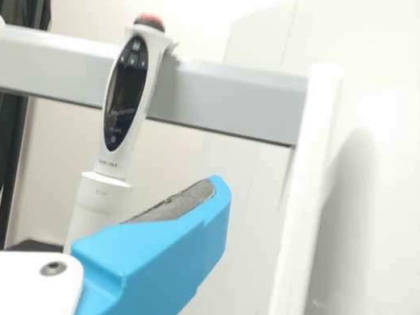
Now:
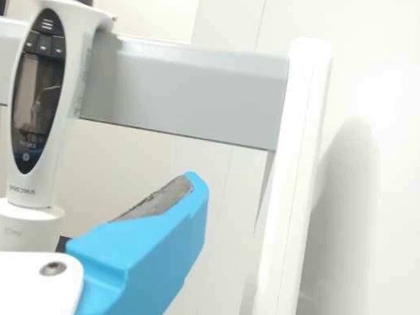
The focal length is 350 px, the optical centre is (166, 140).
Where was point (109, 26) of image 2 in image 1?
[171, 48]
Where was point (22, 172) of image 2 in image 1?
[110, 150]
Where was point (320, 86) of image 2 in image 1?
[332, 98]
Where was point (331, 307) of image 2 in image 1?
[339, 279]
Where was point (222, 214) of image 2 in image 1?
[246, 213]
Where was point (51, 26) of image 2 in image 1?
[138, 48]
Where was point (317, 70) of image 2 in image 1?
[329, 86]
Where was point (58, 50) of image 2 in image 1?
[143, 64]
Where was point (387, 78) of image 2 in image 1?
[384, 96]
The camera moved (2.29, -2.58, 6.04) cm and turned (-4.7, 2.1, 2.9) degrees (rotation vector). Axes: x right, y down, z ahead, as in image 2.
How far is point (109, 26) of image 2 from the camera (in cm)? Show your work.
Same point in image 1: (171, 48)
Lens distortion: small
Corrected for the turn = (171, 48) rotated by (4.7, -2.1, -2.9) degrees = (153, 17)
Disparity in x = 153 - 109 = 44 px
Pixels from centre = 153 - 166 = -13 px
Depth = (focal length * move right - pixels from centre * move ahead) / disparity = (350 * 2.29 - (-13) * 6.04) / 44 = (801.5 - (-78.52)) / 44 = 880.02 / 44 = 20.0 cm
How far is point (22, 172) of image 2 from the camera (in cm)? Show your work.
Same point in image 1: (110, 150)
Lens distortion: small
Corrected for the turn = (110, 150) rotated by (4.7, -2.1, -2.9) degrees = (97, 124)
Disparity in x = 97 - 22 = 75 px
Pixels from centre = 97 - 166 = -69 px
Depth = (focal length * move right - pixels from centre * move ahead) / disparity = (350 * 2.29 - (-69) * 6.04) / 75 = (801.5 - (-416.76)) / 75 = 1218.26 / 75 = 16.2 cm
